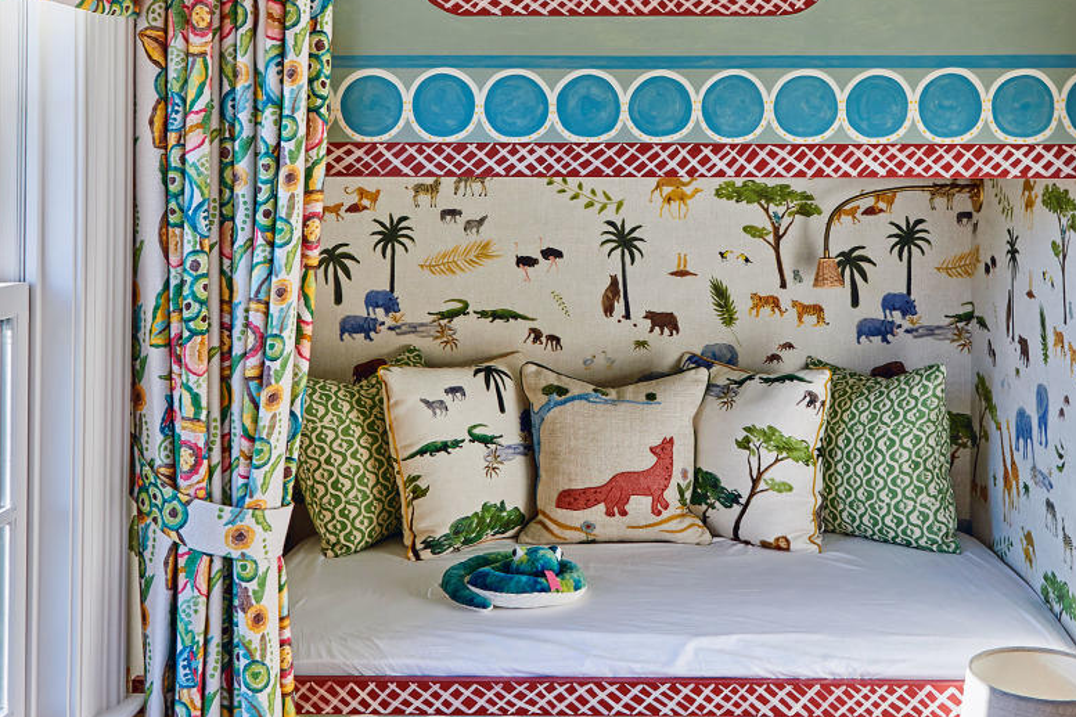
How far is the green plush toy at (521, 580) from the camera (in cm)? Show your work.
Opposite edges: (440, 582), (583, 576)
Real size ≈ 29.2 cm
Apparent size = √((583 - 440)² + (582 - 576)²) = 143 px
Focal length ≈ 1320 px
Distance from the camera = focal length × real size / apparent size = 1320 × 29.2 / 143 = 269.5 cm
